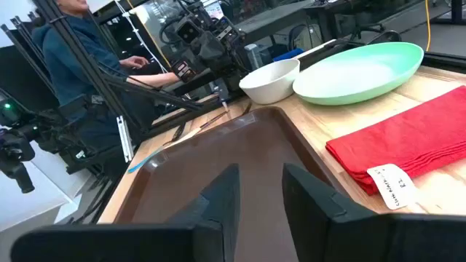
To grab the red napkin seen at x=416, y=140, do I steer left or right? Right
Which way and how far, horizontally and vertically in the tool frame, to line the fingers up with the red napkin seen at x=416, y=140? Right by 21.9cm, then down by 6.1cm
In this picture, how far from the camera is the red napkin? Around 30.0cm
